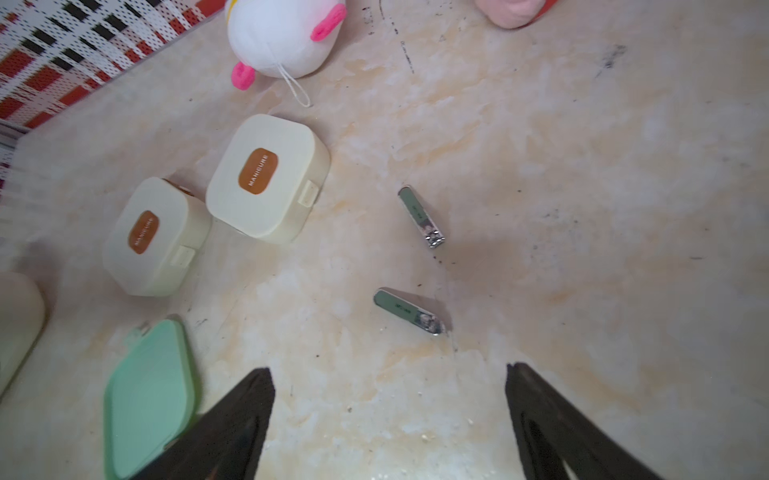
Along where the gripper points, the separation between its tips and the small clipper at x=425, y=225 is 136 millimeters.
The off-center distance of the small clipper at x=425, y=225 from the gripper centerline is 31 millimeters to the right.
